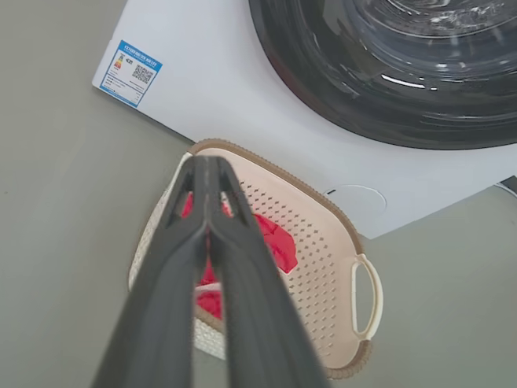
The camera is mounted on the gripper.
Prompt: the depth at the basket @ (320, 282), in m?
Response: About 0.591 metres.

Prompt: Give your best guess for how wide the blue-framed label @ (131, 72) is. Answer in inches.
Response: It measures about 2.9 inches.

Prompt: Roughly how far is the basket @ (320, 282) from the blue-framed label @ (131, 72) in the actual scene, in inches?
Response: 17.6 inches or so.

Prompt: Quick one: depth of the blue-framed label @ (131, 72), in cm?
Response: The camera is 64.3 centimetres from the blue-framed label @ (131, 72).

